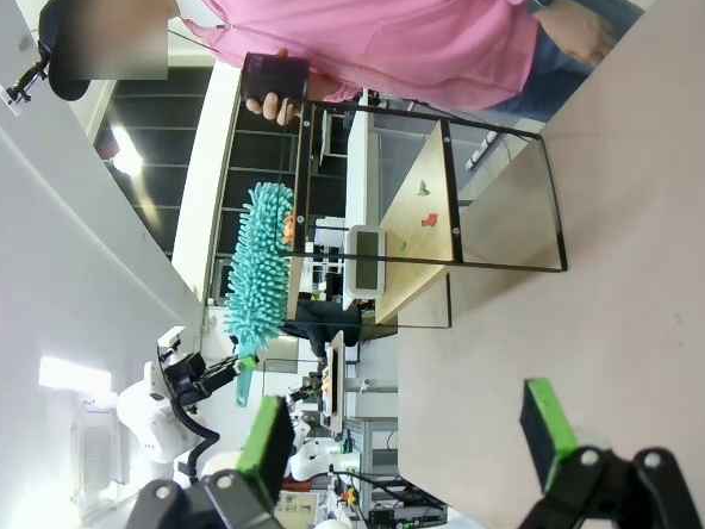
Estimate how far from the lens the shelf at [432, 205] is. (Unit: cm)
Around 55 centimetres.
Less than 120 centimetres from the camera: is that where the surface at [72, 361] is? True or false?
False.
What's the camera depth reading for the surface at [67, 184], in cm?
Around 241 centimetres.
What's the depth of the surface at [647, 143] in this frame, in cm?
Around 37 centimetres.
what depth is the surface at [79, 379] at
(Unit: cm)
Around 267 centimetres.
How far off is the shelf at [432, 205] from the surface at [76, 396], in cm?
Around 313 centimetres.
Tell me the distance from the viewpoint to the surface at [64, 117]. (Unit: cm)
Around 221 centimetres.
